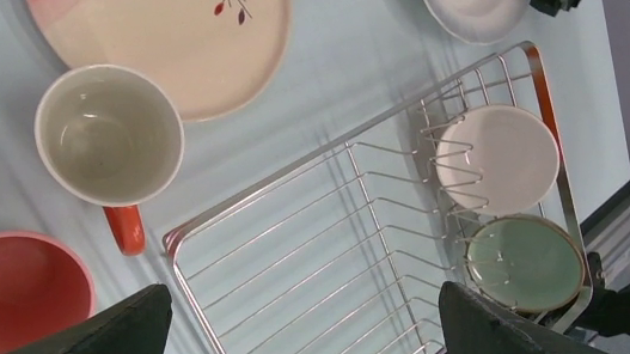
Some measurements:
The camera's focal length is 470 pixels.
How broad is the white shallow plate near <511, 153> in inches? Reply in plain English.
=> Edge to edge, the white shallow plate near <511, 153> spans 4.6 inches.
The orange mug near <109, 135> is how far from the camera in inches? Reply in plain English.
=> By my estimate, the orange mug near <109, 135> is 14.1 inches from the camera.
